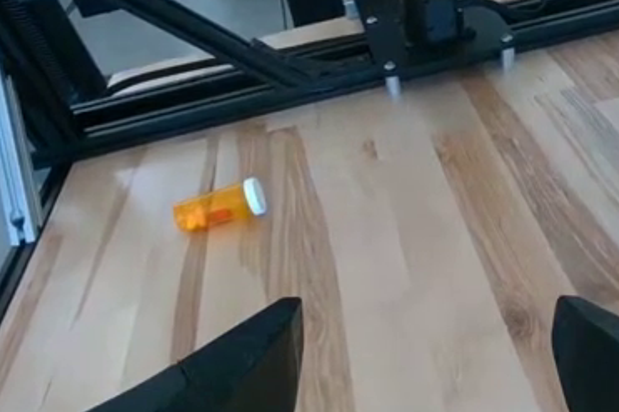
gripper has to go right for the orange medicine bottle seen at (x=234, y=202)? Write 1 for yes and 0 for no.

0

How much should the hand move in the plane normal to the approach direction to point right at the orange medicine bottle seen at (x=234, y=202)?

It's 11.9 cm left and 6.6 cm down in the gripper's frame.

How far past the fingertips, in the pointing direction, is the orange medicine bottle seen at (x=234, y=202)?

Around 28.1 cm forward.

